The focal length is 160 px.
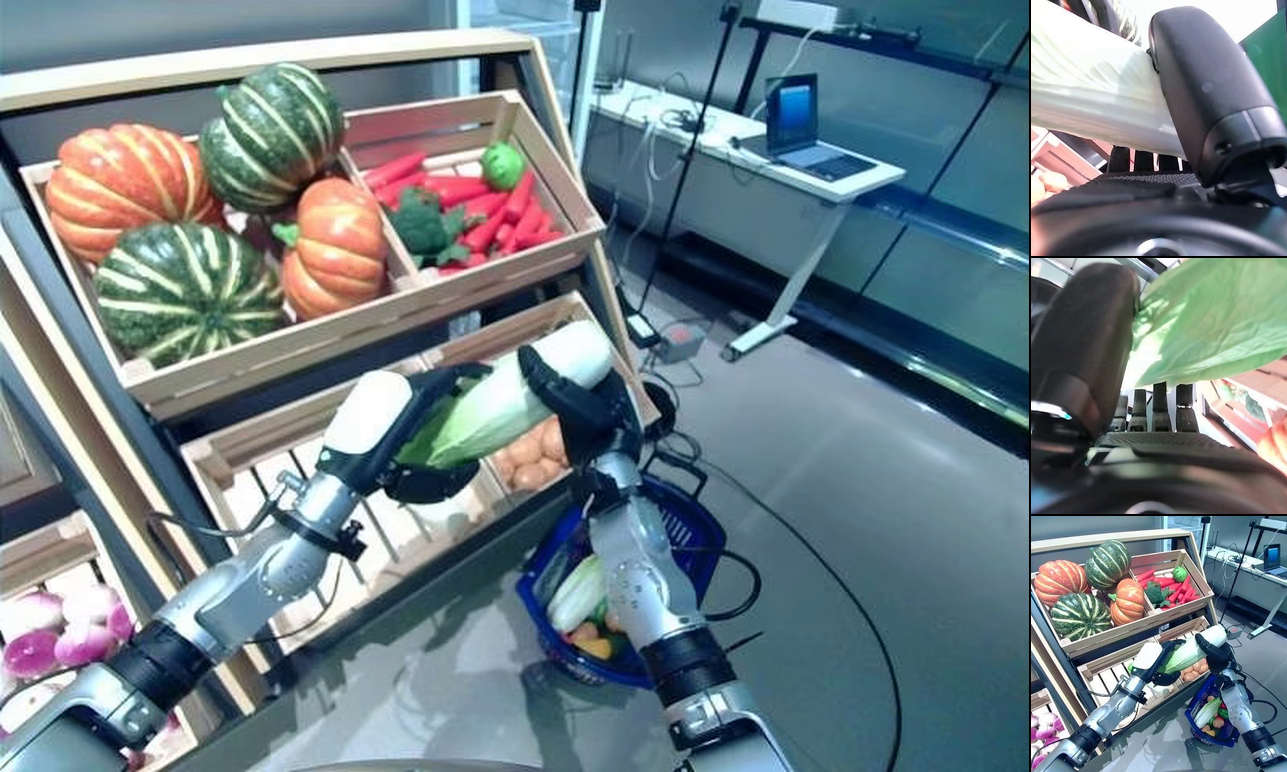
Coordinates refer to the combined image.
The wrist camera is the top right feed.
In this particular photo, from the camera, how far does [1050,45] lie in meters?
0.085

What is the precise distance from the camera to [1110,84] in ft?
0.284

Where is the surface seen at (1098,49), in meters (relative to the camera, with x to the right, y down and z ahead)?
(-0.034, -0.044, 0.089)

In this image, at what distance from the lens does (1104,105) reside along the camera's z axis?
8.7 centimetres

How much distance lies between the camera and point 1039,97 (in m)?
0.084

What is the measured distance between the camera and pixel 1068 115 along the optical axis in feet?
0.293

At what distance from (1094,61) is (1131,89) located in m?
0.026

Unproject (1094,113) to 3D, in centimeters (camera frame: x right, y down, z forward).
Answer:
(-3.5, -0.8, 8.8)

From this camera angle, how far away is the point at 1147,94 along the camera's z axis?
86 mm

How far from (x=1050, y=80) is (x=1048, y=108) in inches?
0.58

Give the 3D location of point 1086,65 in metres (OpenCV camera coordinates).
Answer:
(-0.039, -0.034, 0.087)

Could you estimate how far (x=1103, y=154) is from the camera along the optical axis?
516mm

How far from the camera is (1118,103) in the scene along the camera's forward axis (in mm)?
86

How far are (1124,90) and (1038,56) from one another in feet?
0.156

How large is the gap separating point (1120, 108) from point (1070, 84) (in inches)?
1.15

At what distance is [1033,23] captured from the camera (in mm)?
83

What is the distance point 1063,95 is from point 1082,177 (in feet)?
1.657

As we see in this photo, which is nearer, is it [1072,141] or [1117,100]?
[1117,100]
